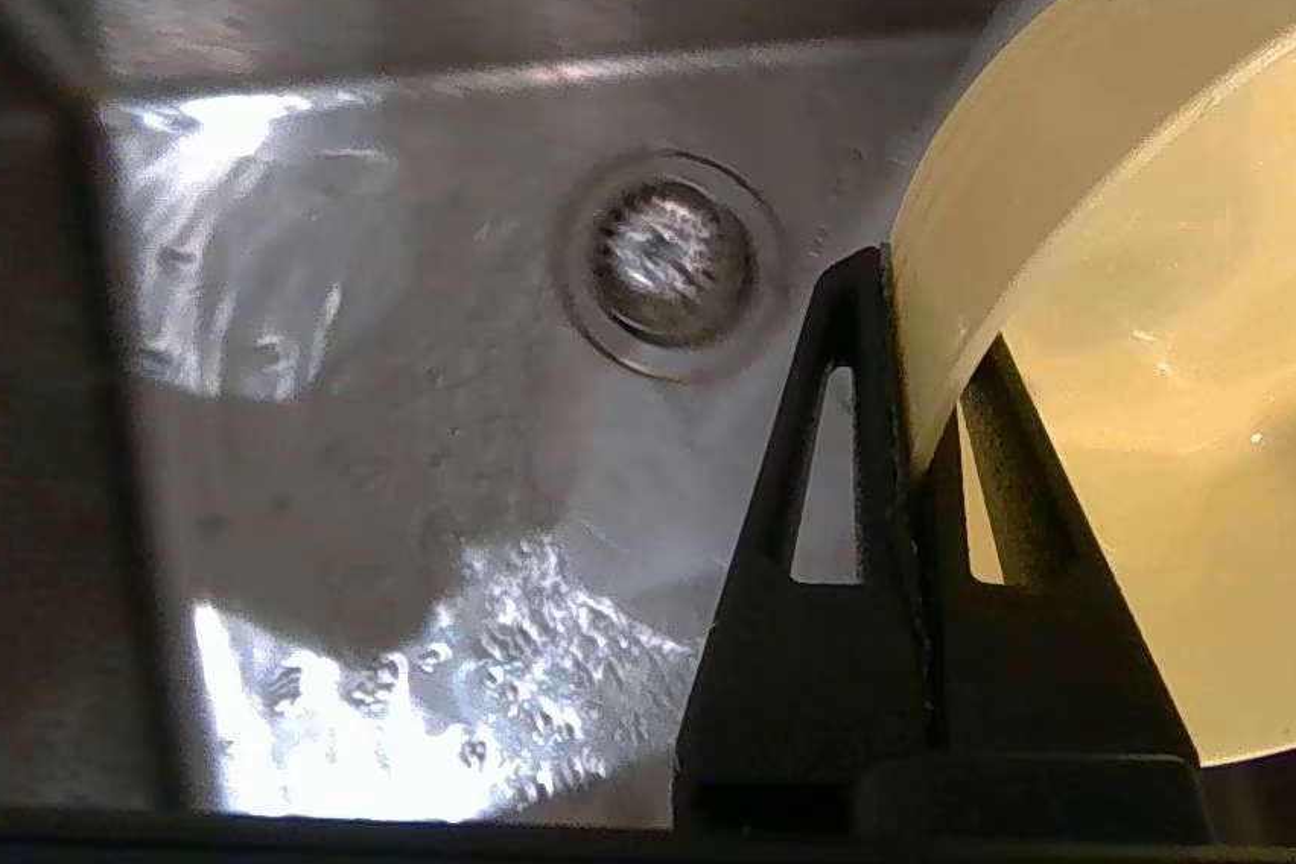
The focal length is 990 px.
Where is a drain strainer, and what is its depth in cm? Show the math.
Location: (670, 247)
Opposite edges: (670, 152), (670, 378)
Size in pixels = 378 - 152 = 226 px
Real size ≈ 11.8 cm
Distance = focal length × real size / size in pixels = 990 × 11.8 / 226 = 51.7 cm
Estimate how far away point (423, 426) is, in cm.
44.5
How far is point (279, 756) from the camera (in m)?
0.392
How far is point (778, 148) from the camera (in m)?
0.528
